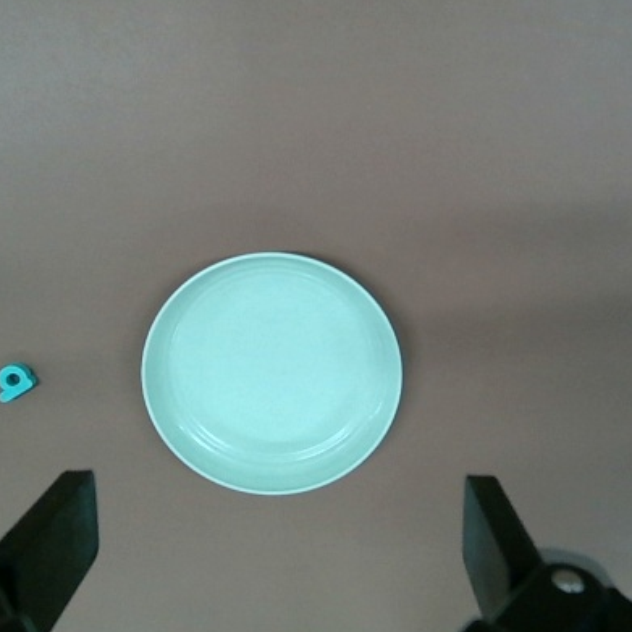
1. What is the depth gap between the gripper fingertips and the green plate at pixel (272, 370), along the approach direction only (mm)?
Approximately 329mm.
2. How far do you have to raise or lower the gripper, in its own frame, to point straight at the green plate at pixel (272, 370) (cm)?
6.6cm down.
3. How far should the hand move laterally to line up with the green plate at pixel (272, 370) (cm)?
3.0cm to the left.
